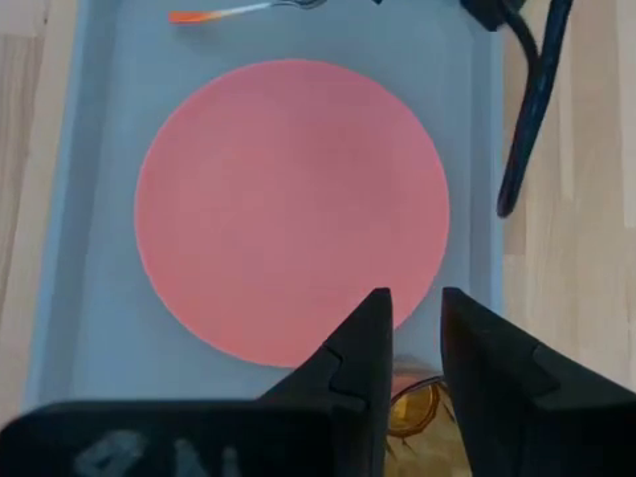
> Please estimate the fingertips' distance from the tray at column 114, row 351. Report lengths in cm. Reply in plain English.
It measures 31.2 cm.
